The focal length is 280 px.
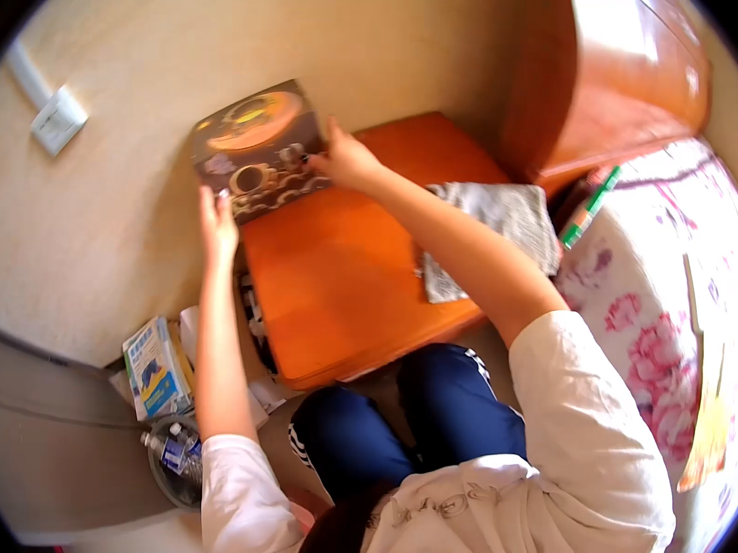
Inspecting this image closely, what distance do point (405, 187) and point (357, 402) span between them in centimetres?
34.6

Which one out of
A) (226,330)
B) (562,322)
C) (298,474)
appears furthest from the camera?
(298,474)

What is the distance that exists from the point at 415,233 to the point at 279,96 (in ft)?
0.928

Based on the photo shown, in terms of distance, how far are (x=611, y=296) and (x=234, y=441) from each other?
609mm

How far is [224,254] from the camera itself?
33.5 cm

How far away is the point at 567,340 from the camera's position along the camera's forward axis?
17.3 centimetres

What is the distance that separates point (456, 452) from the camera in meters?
0.351

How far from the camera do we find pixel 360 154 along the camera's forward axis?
0.311 m

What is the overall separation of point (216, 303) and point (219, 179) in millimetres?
169

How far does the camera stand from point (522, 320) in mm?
216

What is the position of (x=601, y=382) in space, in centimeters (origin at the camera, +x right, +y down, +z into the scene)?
(16.2, 7.1, 13.6)

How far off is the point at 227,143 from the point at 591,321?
0.654m

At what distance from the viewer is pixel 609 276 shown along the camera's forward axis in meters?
0.366

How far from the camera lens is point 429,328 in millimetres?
333

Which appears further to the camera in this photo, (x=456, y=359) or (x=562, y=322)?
(x=456, y=359)

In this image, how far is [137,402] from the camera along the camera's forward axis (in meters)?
0.565

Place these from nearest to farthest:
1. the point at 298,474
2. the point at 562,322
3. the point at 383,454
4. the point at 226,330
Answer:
1. the point at 562,322
2. the point at 226,330
3. the point at 383,454
4. the point at 298,474

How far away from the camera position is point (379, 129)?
492 mm

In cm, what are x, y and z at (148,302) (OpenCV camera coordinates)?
(-67.6, 7.1, 67.3)

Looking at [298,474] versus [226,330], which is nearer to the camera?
[226,330]

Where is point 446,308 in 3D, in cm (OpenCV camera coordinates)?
(9.5, 3.9, 33.8)

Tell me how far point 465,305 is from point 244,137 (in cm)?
35.1
